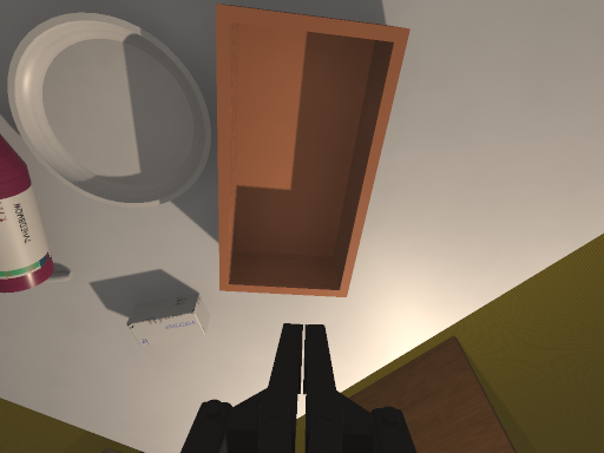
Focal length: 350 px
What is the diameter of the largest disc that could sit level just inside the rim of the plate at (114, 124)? 13.2 cm.
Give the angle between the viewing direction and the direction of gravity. 32 deg.
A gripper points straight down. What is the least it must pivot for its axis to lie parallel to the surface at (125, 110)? 90 deg.
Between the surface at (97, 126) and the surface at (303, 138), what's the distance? 15.9 cm.
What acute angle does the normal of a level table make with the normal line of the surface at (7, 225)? 43 deg.
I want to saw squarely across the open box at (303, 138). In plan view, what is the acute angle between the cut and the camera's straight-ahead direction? 84 deg.
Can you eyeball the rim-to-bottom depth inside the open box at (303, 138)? 4.8 cm.
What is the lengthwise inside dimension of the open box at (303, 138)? 19.0 cm.
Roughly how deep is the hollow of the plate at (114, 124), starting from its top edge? 1.2 cm.
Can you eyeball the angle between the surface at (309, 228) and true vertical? 90 deg.
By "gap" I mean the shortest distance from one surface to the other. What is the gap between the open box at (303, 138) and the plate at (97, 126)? 1.1 cm.
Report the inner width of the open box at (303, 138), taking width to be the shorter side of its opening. 9.4 cm.
